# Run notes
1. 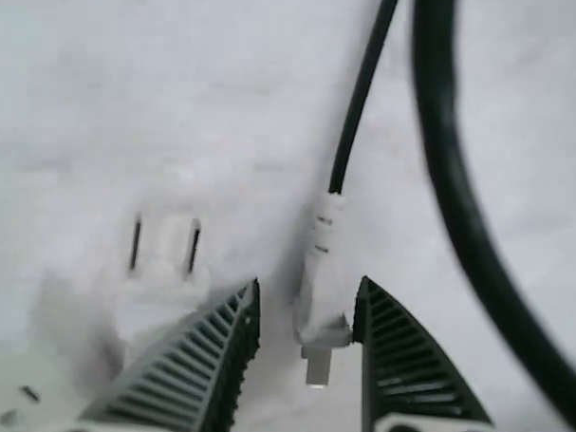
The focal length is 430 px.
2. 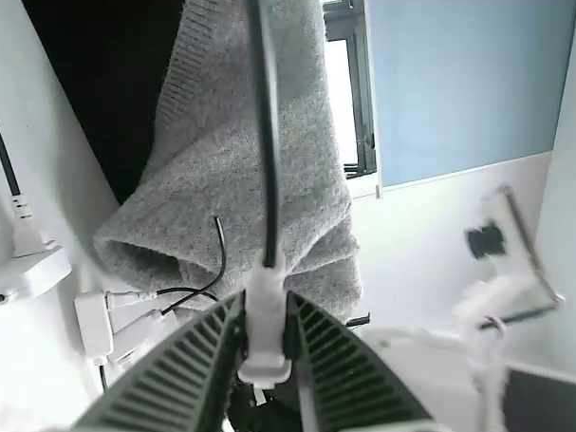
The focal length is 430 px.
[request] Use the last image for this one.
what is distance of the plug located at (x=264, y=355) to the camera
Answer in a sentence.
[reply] The plug located at (x=264, y=355) is at a depth of 12.2 centimeters.
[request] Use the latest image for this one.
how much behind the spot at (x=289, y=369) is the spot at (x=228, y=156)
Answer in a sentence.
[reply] Along the optical axis, the spot at (x=228, y=156) is offset behind the spot at (x=289, y=369) by 20.2 centimeters.
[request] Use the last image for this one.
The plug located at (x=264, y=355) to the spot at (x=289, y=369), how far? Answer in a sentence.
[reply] The segment joining the plug located at (x=264, y=355) and the spot at (x=289, y=369) has a length of 0.8 centimeters.
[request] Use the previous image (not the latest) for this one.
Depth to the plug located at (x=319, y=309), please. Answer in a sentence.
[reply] Seen from the camera, the plug located at (x=319, y=309) lies at a depth of 12.0 centimeters.
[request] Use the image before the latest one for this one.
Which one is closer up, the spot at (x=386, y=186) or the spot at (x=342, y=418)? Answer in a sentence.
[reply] Comparing how far the spot at (x=386, y=186) and the spot at (x=342, y=418) are from the camera, the nearer is the spot at (x=386, y=186).
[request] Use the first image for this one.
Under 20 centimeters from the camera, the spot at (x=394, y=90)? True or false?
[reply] true
